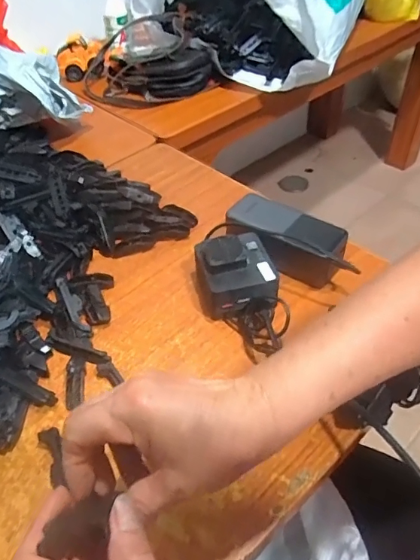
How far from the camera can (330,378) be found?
0.28 meters

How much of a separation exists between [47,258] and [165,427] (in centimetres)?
34.6

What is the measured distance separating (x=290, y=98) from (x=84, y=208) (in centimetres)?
56.5

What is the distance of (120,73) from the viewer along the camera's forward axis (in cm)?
88.3

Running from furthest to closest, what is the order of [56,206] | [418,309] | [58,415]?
[56,206], [58,415], [418,309]

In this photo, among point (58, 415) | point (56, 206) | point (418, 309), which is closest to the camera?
point (418, 309)

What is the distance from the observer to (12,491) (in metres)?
0.37

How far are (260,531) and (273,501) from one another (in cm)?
2.4

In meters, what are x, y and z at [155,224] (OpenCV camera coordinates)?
(-0.069, -0.070, 0.576)

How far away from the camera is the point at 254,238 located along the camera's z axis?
0.50m

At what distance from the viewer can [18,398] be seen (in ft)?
1.35

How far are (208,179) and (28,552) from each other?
520mm

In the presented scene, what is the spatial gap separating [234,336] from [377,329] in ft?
0.66

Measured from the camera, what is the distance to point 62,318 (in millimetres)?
474

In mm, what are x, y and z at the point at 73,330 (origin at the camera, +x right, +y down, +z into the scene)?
(-140, 52, 467)

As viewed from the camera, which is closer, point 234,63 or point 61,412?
point 61,412

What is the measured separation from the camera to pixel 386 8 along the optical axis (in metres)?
1.10

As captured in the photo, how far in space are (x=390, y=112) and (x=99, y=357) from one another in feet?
6.29

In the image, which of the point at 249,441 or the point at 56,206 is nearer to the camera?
the point at 249,441

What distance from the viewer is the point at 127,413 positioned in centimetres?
26.1

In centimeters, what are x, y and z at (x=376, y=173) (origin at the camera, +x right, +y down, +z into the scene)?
(60.8, -39.1, 171.5)

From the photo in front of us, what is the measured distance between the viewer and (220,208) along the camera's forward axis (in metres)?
0.61

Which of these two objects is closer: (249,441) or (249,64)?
(249,441)
